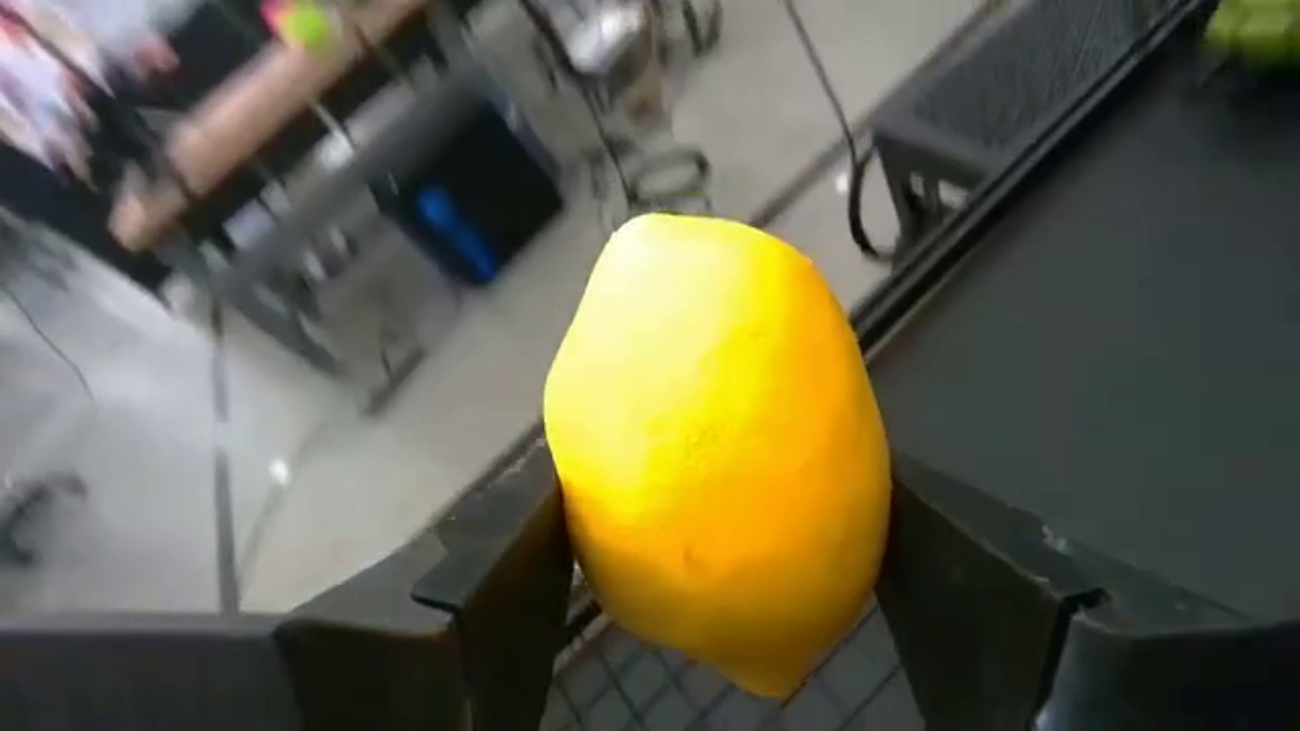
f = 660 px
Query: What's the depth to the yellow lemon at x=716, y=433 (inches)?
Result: 3.1
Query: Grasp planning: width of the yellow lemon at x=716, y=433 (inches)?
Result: 2.0
